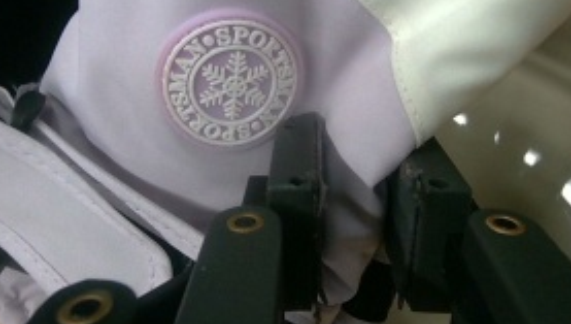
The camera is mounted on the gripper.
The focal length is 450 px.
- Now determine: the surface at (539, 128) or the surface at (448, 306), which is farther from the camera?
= surface at (539, 128)
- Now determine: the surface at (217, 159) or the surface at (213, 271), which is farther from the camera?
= surface at (217, 159)
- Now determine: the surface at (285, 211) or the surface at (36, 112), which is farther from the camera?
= surface at (36, 112)
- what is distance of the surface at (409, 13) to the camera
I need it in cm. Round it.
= 8
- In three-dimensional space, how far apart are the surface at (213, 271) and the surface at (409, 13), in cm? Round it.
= 6
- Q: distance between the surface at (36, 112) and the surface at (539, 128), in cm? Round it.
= 21
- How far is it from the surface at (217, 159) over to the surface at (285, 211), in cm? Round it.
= 3
